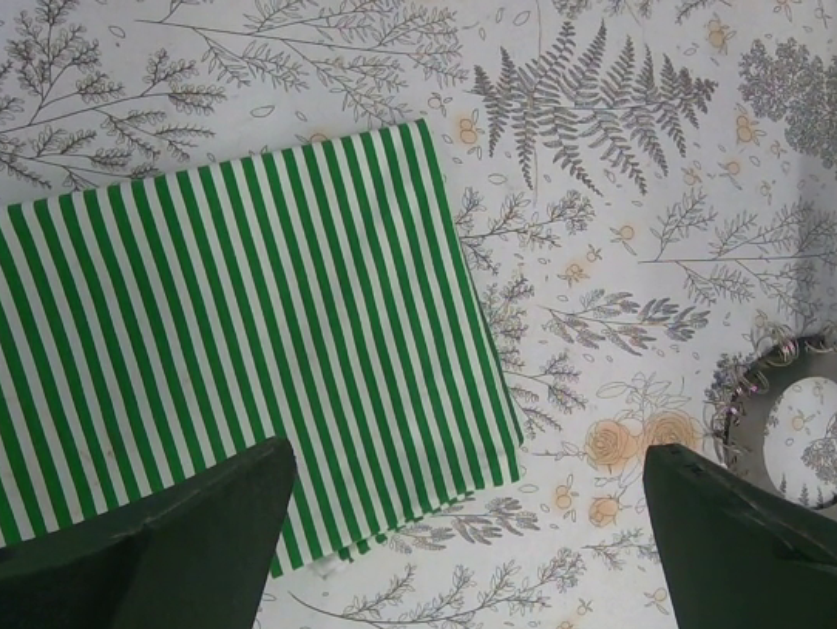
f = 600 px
If the robot picked up the floral-printed table cover at pixel (x=681, y=176), it would carry it to the cloth at pixel (x=190, y=316) by moving it to the left in the frame.
For the cloth at pixel (x=190, y=316) versus the floral-printed table cover at pixel (x=681, y=176) in the camera frame, the vertical direction is down.
